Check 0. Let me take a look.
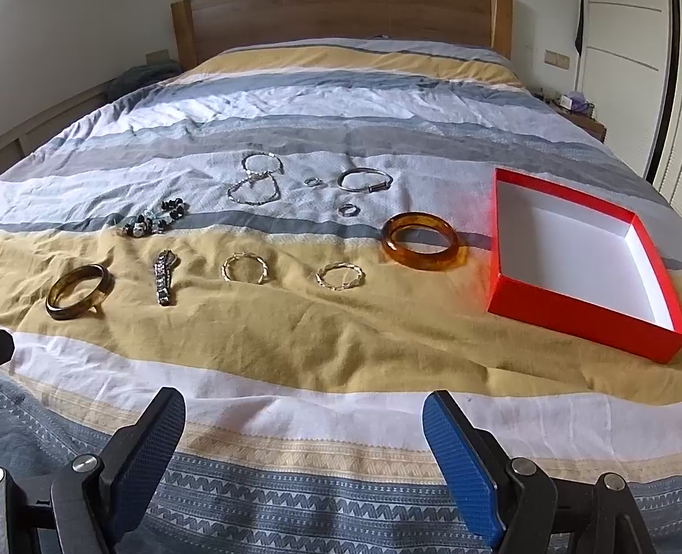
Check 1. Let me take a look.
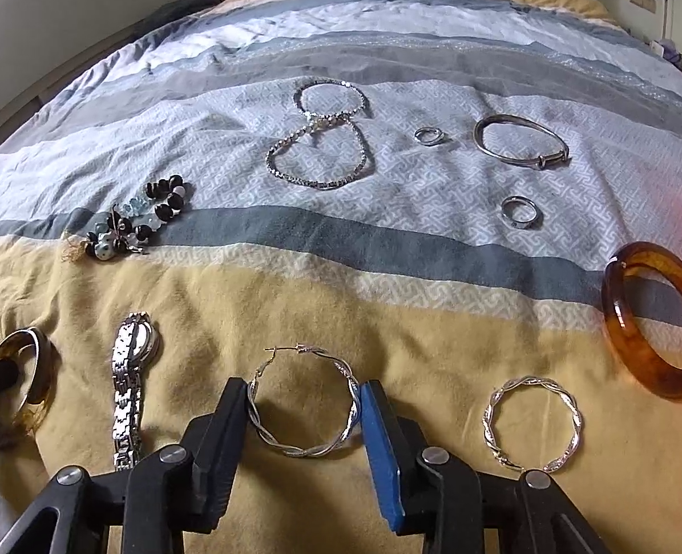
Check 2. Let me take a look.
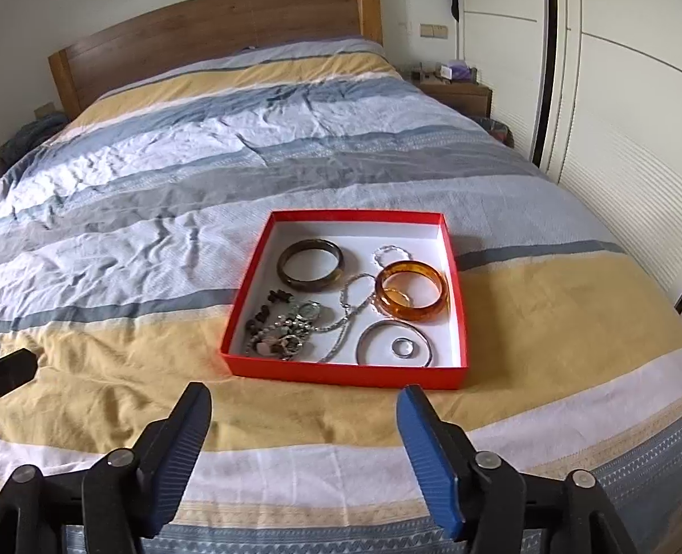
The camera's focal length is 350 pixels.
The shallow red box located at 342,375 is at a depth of 27 centimetres.
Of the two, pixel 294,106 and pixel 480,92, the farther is pixel 480,92.
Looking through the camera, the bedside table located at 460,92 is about 154 centimetres away.
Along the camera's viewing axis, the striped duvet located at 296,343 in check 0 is 24 centimetres out.
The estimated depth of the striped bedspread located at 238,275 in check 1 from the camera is 15 centimetres.
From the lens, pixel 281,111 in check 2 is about 89 centimetres away.
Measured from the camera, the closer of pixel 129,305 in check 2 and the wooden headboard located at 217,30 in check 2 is pixel 129,305 in check 2.
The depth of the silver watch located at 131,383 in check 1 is 12 centimetres.
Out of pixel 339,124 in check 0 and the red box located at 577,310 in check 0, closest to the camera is the red box located at 577,310 in check 0.
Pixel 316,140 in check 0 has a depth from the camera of 54 centimetres.
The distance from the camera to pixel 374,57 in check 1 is 32 centimetres.
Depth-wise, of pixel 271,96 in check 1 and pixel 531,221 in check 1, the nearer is pixel 531,221 in check 1.
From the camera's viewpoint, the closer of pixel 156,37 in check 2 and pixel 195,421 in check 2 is pixel 195,421 in check 2.
